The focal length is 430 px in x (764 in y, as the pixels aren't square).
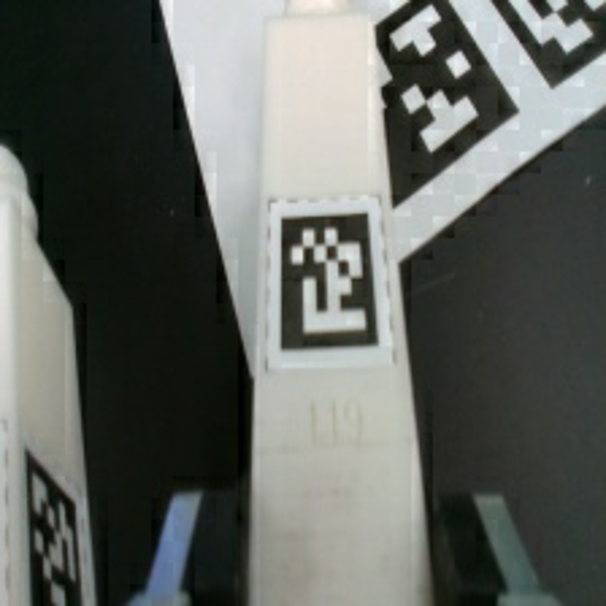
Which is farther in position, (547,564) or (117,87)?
(117,87)

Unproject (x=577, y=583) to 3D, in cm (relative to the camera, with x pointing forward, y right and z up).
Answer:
(9.4, 6.0, -3.5)

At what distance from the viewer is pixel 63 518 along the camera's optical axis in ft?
0.315

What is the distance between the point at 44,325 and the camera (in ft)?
0.361

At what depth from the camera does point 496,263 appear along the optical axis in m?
0.123

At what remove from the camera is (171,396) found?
4.69 inches

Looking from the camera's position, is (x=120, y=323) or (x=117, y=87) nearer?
(x=120, y=323)

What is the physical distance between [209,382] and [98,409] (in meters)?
0.031

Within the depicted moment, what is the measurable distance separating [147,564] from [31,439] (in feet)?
0.102

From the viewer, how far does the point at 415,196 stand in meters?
0.134

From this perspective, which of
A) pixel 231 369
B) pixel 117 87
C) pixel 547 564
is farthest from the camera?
pixel 117 87

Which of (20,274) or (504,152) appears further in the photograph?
(504,152)

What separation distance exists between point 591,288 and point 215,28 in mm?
141

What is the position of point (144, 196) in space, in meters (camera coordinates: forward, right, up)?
(0.146, -0.055, 0.020)

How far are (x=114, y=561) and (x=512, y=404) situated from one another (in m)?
0.102

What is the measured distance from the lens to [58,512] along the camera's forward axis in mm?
94

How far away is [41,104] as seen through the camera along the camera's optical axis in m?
0.168

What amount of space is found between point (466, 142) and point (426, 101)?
0.054ft

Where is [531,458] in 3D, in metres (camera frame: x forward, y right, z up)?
(0.104, 0.054, -0.022)

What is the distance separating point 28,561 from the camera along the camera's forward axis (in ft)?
0.257

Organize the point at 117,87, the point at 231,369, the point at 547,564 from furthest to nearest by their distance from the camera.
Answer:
the point at 117,87
the point at 231,369
the point at 547,564

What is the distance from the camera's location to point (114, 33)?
17.9 cm

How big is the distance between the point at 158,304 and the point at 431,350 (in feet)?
0.264
